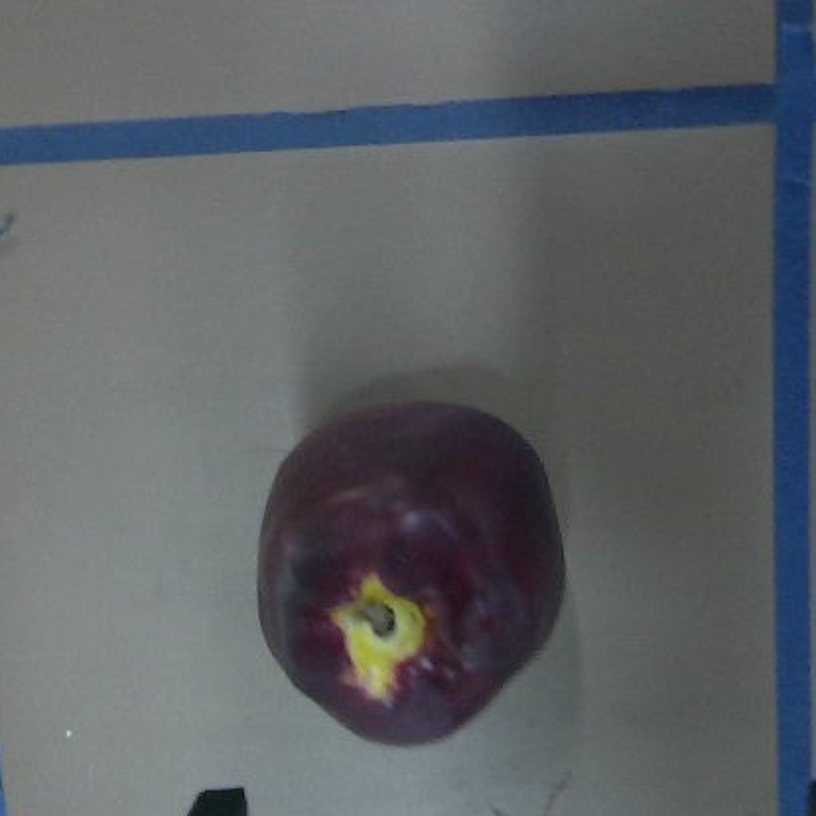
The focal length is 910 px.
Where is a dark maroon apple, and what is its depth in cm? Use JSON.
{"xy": [412, 552], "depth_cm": 20.0}
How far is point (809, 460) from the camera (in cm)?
24.3
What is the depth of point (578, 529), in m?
0.249
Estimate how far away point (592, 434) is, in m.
0.245
